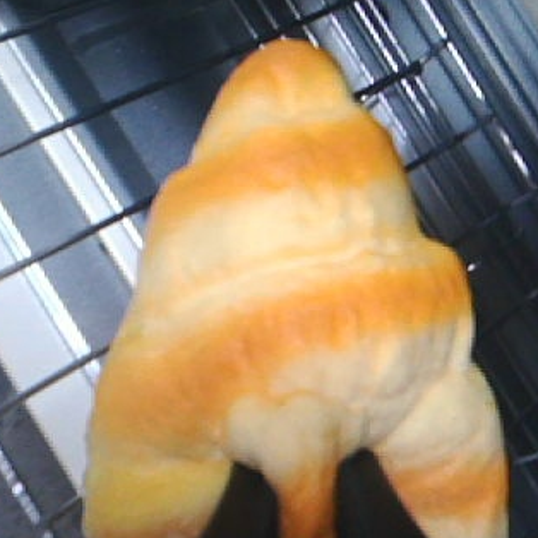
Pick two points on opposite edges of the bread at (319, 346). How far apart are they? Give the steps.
Physical size ≈ 5.5 cm
Endpoints: (117, 339), (468, 352)
Size in pixels = √((468 − 117)² + (352 − 339)²) = 351 px
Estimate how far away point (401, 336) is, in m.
0.124
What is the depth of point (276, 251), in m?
0.123
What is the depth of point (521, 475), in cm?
27.3
